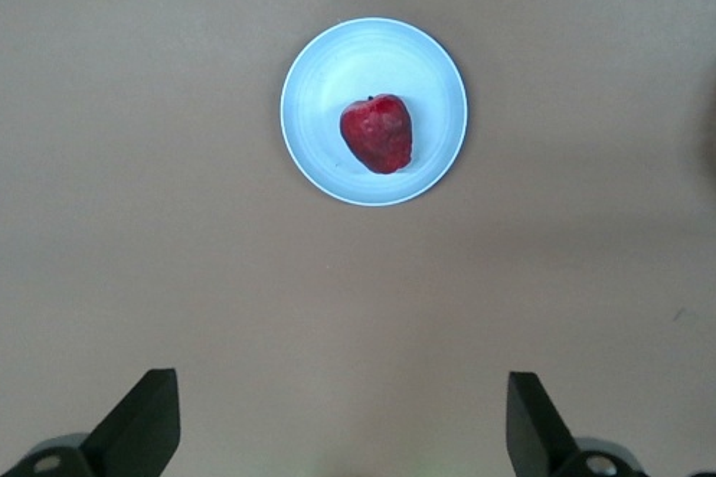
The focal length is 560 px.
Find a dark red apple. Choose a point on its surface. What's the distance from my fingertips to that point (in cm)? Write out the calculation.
Where the fingertips would meet: pixel (342, 404), depth: about 16.4 cm
Dark red apple: pixel (375, 123), depth: about 55.9 cm
Ahead = object depth - fingertip depth = 55.9 - 16.4 = 39.5 cm
Right of the fingertips: about 0.8 cm
Down from the fingertips: about -13.2 cm
Distance = sqrt(ahead^2 + right^2 + down^2) = sqrt(39.5^2 + 0.8^2 + (-13.2)^2) = 41.7 cm
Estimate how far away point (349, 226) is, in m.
0.645
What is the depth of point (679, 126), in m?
0.605
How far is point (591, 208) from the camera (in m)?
0.628
